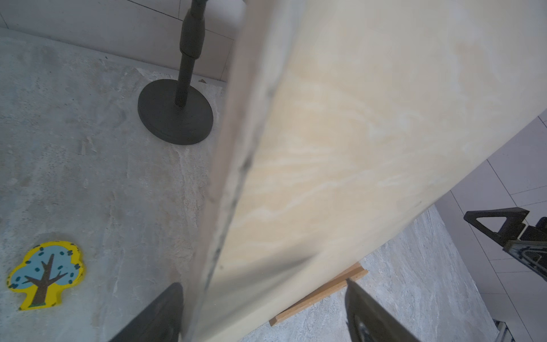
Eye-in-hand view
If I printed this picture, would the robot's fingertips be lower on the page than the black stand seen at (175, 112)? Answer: yes
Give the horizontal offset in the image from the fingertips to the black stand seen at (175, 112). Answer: left 14.3 cm
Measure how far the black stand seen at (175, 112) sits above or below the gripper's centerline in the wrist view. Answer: up 4.0 cm
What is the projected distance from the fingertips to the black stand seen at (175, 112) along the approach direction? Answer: 25.2 cm
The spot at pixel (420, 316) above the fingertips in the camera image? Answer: no
